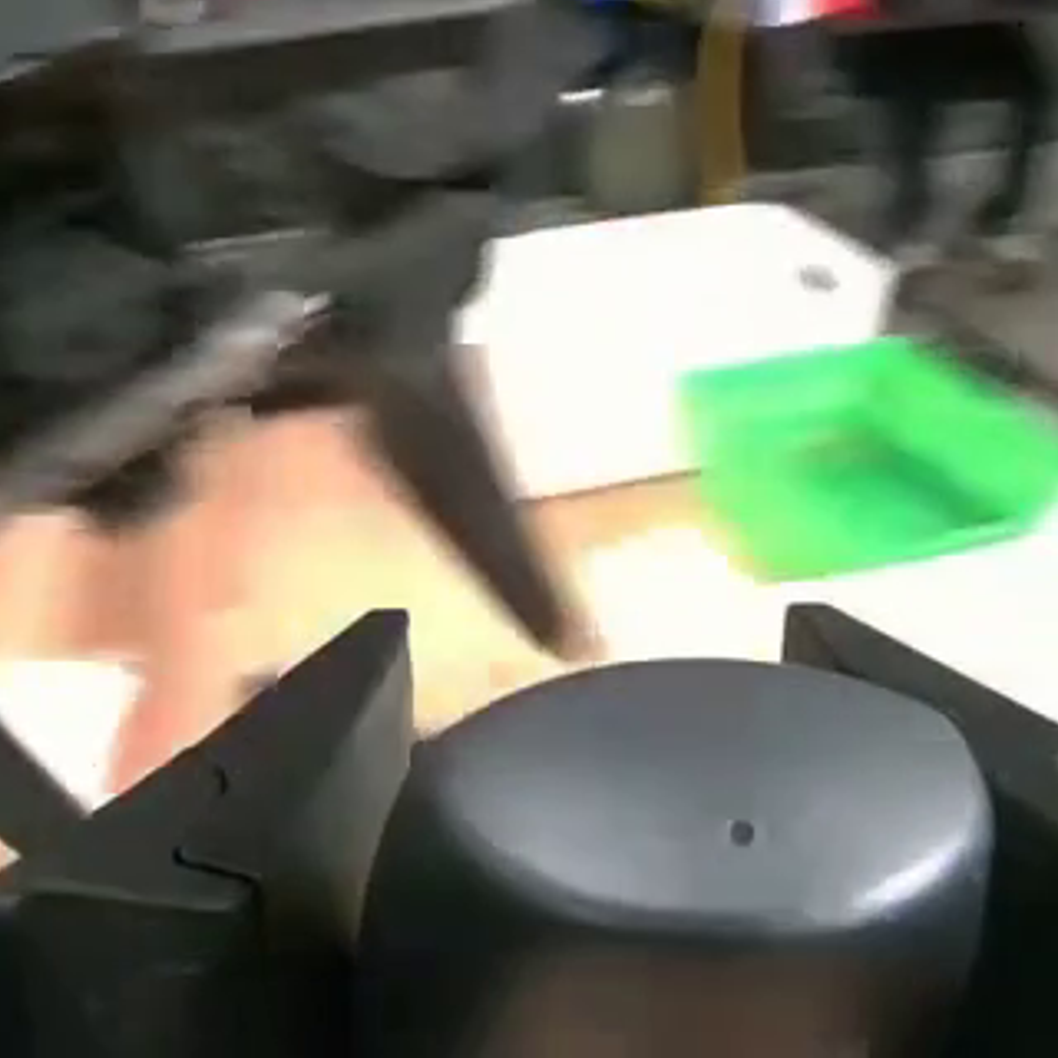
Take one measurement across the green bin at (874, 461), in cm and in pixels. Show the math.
Actual size ≈ 13.9 cm
Opposite edges: (699, 484), (1053, 422)
Apparent size = √((1053 − 699)² + (484 − 422)²) = 359 px
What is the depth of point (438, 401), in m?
0.18
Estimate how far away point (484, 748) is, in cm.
7.1
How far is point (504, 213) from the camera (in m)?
0.21
